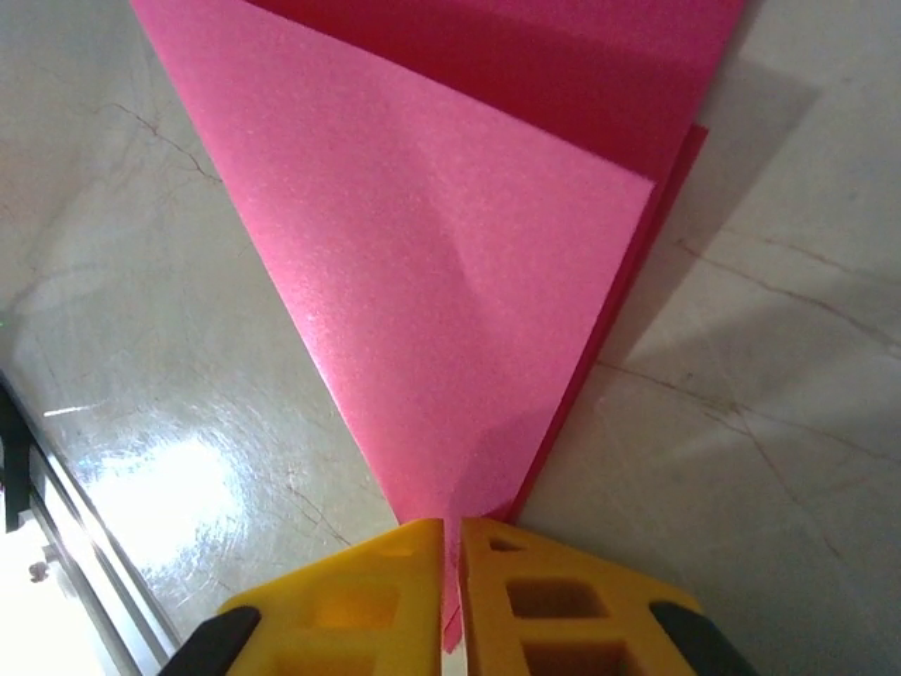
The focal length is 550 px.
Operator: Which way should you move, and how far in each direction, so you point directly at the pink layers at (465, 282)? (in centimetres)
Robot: Right 0.2 cm and up 4.3 cm.
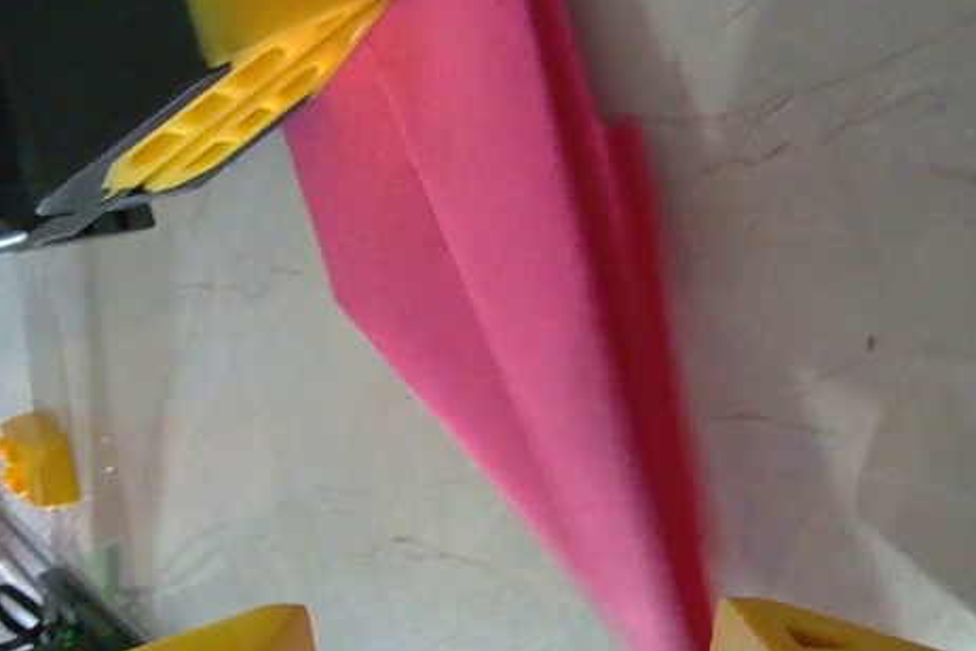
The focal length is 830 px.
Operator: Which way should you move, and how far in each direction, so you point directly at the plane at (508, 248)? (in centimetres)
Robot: Left 0.0 cm and up 2.5 cm.
